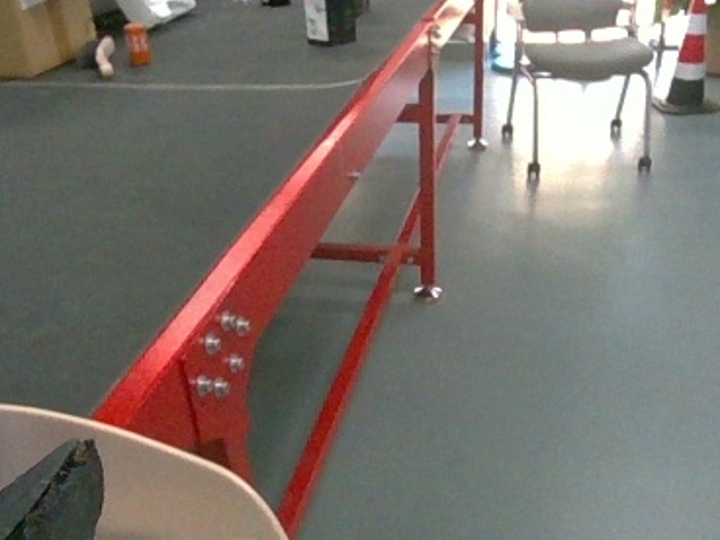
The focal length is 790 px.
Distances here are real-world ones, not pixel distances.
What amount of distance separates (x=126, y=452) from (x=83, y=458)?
19.1 cm

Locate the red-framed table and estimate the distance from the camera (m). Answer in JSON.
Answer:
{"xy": [317, 186], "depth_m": 1.074}

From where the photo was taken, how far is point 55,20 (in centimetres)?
172.7

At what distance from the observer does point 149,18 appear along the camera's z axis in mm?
2041

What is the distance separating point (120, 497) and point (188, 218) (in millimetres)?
704

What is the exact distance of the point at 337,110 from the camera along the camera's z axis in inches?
51.97

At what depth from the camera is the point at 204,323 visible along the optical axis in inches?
28.48

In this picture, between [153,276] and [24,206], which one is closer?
[153,276]

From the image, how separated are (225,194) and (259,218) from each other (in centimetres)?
10.1

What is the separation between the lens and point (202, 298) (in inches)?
30.06

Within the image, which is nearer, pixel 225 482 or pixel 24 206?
pixel 225 482

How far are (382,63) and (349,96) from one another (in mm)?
255

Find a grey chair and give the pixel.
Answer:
[580,8]

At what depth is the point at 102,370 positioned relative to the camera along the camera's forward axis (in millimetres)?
671

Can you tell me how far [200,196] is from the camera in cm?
101.5

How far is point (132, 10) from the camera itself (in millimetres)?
2036

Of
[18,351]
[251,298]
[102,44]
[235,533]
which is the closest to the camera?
[235,533]

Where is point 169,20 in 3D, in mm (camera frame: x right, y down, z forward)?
(-536, -699, 2202)

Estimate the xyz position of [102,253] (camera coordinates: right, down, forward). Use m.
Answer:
(-0.292, -0.018, 0.881)
